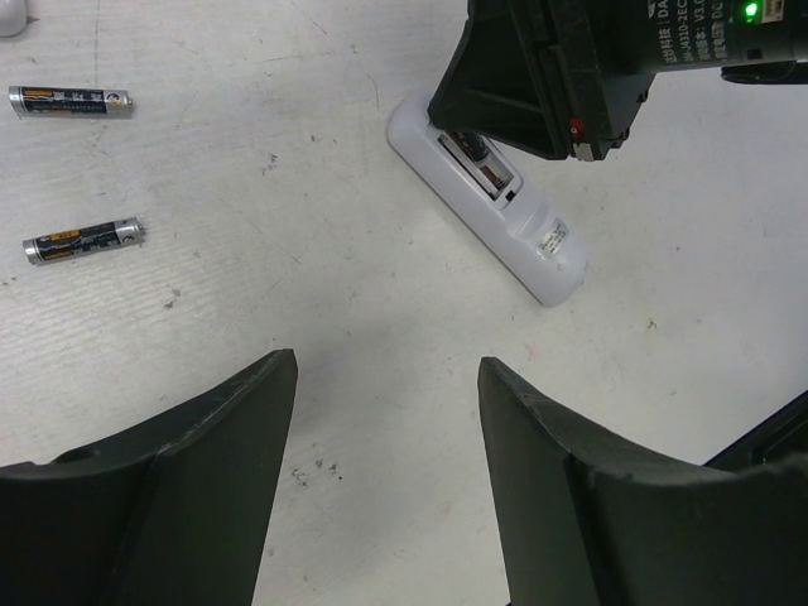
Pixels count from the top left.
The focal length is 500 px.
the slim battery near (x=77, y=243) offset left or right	12.7 cm to the left
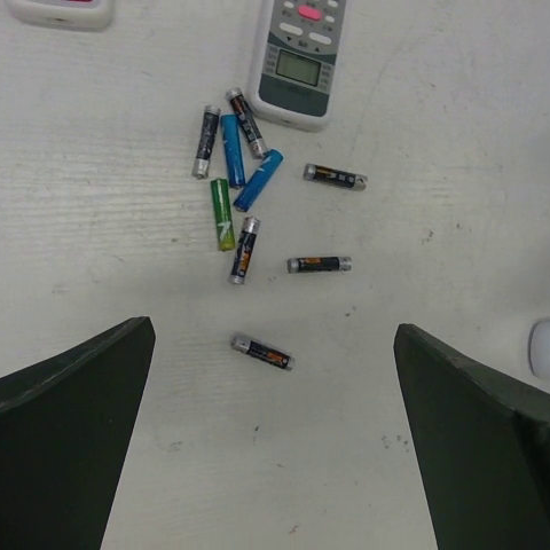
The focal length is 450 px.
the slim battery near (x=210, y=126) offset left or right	4.4 cm to the left
